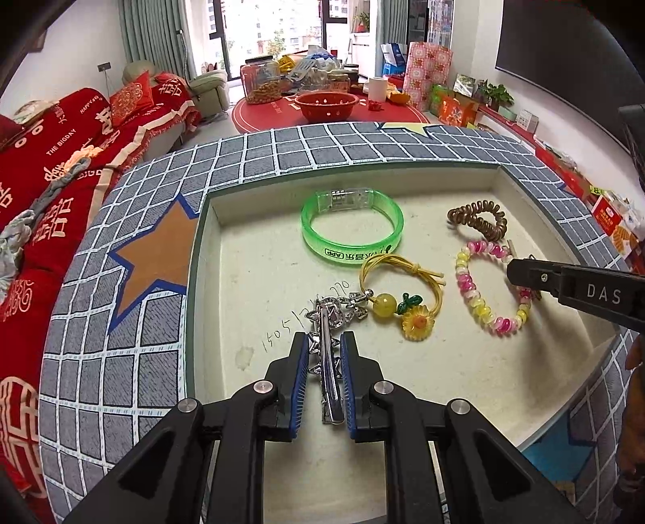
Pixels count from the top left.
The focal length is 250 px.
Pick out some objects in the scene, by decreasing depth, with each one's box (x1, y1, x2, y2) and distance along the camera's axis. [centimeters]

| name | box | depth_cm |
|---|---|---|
| clear plastic jar | [240, 58, 281, 104] | 89.5 |
| clear plastic jar | [328, 72, 350, 93] | 79.0 |
| white cup | [368, 77, 388, 102] | 74.0 |
| red bowl | [295, 91, 360, 123] | 53.8 |
| green plastic bracelet | [301, 188, 404, 264] | 19.0 |
| brown spiral hair tie | [447, 200, 508, 242] | 17.2 |
| white shallow tray | [186, 164, 615, 524] | 16.1 |
| yellow flower hair tie | [359, 254, 445, 341] | 12.9 |
| pink yellow bead bracelet | [456, 240, 531, 335] | 12.4 |

